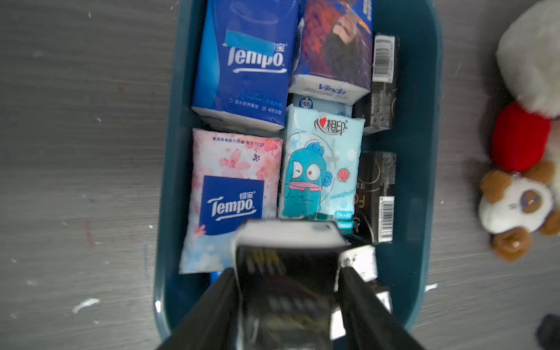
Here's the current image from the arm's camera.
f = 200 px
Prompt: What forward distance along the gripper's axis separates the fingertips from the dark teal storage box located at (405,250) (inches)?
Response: 1.2 in ahead.

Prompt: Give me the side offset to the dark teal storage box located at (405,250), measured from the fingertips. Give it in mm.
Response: It comes to 82 mm right.

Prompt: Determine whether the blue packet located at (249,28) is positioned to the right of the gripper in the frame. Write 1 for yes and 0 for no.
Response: 0

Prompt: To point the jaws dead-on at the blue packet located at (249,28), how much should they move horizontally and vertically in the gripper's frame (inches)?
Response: Shift 0.8 in left and 4.1 in up.

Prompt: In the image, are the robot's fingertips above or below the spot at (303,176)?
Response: The robot's fingertips appear below the spot at (303,176) in the image.

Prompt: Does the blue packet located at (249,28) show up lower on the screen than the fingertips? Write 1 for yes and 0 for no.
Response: 0.

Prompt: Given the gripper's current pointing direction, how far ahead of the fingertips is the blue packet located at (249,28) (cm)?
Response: Around 7.1 cm forward.

